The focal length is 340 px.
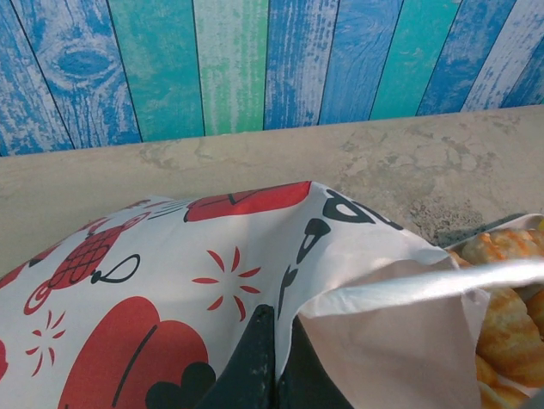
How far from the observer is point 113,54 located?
41.6 centimetres

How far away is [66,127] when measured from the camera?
46.4 cm

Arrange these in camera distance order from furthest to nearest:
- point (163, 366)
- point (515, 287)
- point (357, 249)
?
point (515, 287)
point (163, 366)
point (357, 249)

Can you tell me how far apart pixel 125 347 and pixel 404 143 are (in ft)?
1.675

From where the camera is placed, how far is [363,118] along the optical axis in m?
0.582

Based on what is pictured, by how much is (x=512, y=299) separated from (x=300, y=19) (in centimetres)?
40.2

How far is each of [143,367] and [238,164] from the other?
0.375 m

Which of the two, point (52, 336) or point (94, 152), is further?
point (94, 152)

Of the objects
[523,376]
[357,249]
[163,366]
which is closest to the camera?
[357,249]

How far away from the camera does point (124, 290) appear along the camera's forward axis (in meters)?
0.131

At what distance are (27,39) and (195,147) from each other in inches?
8.96

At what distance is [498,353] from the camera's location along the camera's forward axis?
289 millimetres

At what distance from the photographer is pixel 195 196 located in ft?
1.392

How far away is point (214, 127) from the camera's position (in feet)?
1.714

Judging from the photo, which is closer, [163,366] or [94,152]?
[163,366]

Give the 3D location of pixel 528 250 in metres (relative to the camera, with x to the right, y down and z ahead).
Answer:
(0.261, 0.047, 0.338)

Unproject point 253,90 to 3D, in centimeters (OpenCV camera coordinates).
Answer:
(-2.7, -16.8, 49.8)

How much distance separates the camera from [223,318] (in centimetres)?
12.0

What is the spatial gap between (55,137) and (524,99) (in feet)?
2.706

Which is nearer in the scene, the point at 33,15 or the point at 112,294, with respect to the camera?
the point at 112,294

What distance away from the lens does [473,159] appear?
0.513m

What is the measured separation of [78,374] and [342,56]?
0.499 m

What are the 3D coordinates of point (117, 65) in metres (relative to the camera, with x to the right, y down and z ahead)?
(-0.198, -0.177, 0.426)
